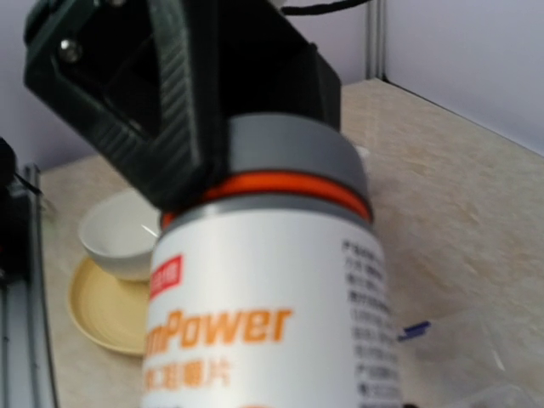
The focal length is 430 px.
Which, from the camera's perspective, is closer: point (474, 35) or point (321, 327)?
point (321, 327)

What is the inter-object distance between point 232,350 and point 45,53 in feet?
0.323

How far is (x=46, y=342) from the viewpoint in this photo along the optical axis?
1.294ft

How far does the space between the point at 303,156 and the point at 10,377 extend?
409 mm

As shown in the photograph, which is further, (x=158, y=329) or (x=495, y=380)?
(x=495, y=380)

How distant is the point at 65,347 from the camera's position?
0.389m

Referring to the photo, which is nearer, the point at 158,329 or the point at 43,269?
the point at 158,329

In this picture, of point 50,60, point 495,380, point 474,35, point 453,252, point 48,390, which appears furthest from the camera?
point 474,35

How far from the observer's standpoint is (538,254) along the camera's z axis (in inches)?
17.07

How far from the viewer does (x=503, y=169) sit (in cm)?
57.8

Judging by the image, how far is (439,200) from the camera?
1.741ft

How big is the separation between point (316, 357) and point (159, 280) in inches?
1.35

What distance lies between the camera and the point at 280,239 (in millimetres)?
73

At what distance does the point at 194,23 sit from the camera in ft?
0.298

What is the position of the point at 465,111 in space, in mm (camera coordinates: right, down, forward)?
(373, -175, 768)

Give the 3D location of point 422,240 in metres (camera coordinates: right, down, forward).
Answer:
(0.175, 0.040, 0.474)

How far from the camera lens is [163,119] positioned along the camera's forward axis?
8.7cm

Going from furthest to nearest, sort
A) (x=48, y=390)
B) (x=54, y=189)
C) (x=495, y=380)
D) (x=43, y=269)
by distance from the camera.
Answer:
(x=54, y=189) > (x=43, y=269) > (x=48, y=390) > (x=495, y=380)

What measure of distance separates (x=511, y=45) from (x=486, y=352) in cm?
51.9

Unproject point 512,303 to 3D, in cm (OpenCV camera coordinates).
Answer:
(23.8, 9.6, 38.4)

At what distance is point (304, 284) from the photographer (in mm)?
70

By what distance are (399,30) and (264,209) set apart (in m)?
0.910
